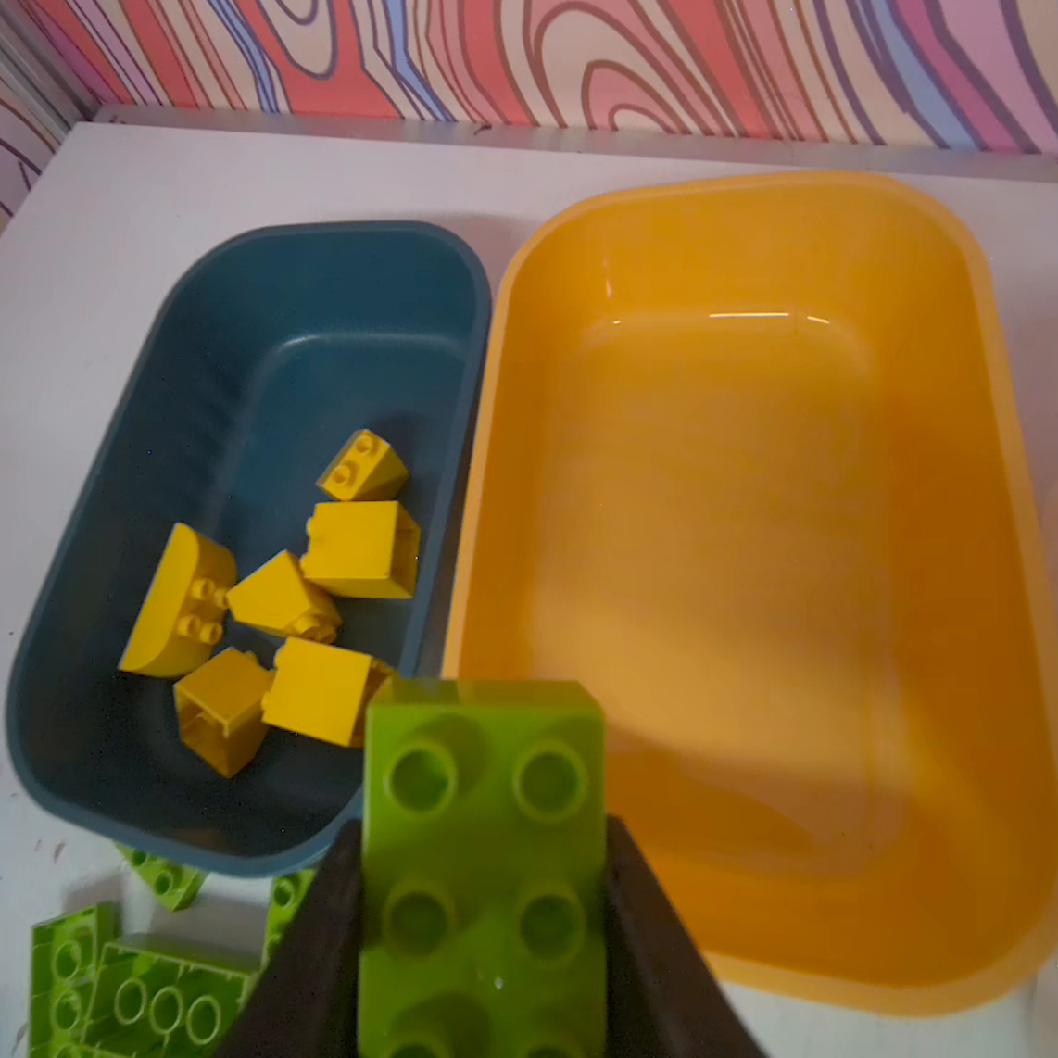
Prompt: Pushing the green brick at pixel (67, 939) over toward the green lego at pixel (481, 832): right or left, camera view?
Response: right

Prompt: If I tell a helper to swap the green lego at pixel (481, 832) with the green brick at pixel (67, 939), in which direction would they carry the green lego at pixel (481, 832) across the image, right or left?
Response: left

